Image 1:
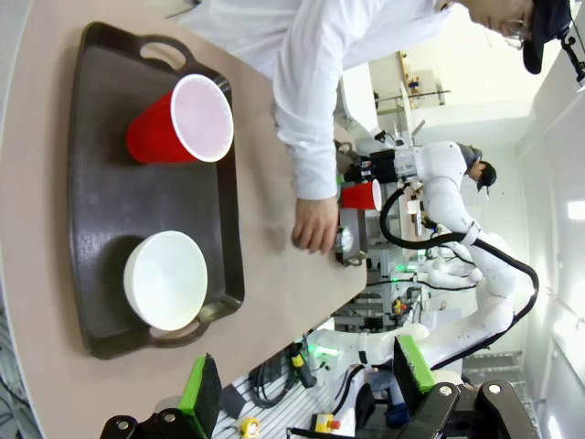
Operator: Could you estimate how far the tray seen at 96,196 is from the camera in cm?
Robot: The camera's distance to the tray seen at 96,196 comes out to 34 cm.
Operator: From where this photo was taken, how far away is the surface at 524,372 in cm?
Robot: Seen from the camera, the surface at 524,372 lies at a depth of 374 cm.
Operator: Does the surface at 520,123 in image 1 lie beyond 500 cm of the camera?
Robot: no
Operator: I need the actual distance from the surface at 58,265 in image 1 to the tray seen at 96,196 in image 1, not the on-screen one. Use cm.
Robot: The real-world distance between the surface at 58,265 in image 1 and the tray seen at 96,196 in image 1 is approximately 9 cm.
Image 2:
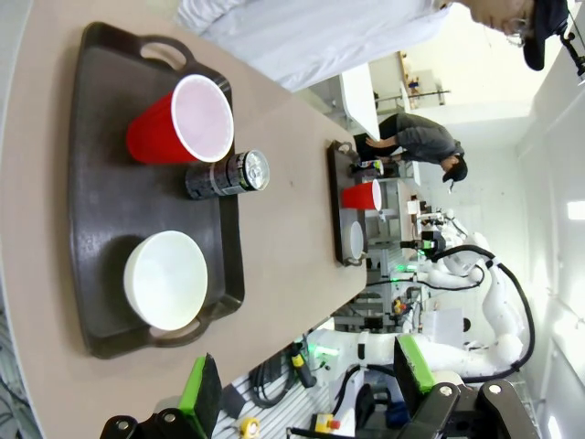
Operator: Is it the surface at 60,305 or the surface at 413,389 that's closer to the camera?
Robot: The nearer to the camera, of the surface at 60,305 and the surface at 413,389, is the surface at 413,389.
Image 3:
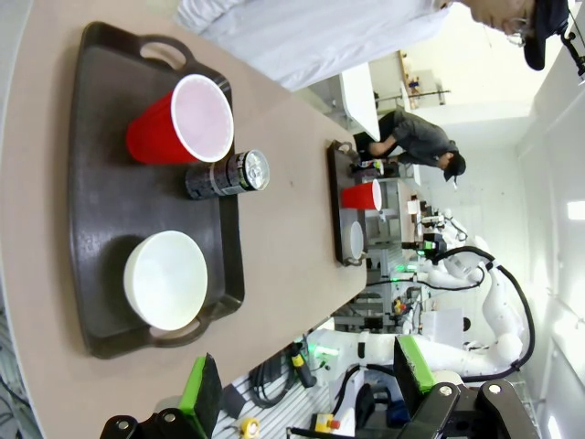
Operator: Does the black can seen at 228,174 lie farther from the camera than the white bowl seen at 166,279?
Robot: yes
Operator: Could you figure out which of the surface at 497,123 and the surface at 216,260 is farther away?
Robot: When the surface at 497,123 and the surface at 216,260 are compared by camera distance, the farther is the surface at 497,123.
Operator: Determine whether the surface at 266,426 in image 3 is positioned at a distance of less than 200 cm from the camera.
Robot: yes
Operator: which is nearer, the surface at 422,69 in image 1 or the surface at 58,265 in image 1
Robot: Comparing the surface at 422,69 in image 1 and the surface at 58,265 in image 1, the smaller distance from the camera belongs to the surface at 58,265 in image 1.
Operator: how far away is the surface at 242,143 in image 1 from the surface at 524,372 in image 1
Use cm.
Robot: As the crow flies, the surface at 524,372 in image 1 to the surface at 242,143 in image 1 is 538 cm.
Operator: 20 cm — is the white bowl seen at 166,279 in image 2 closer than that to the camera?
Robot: no
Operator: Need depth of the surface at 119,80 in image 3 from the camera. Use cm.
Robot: Judging by eye, the surface at 119,80 in image 3 is 37 cm from the camera.
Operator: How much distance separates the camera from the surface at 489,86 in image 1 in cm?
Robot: The surface at 489,86 in image 1 lies at roughly 382 cm from the camera.
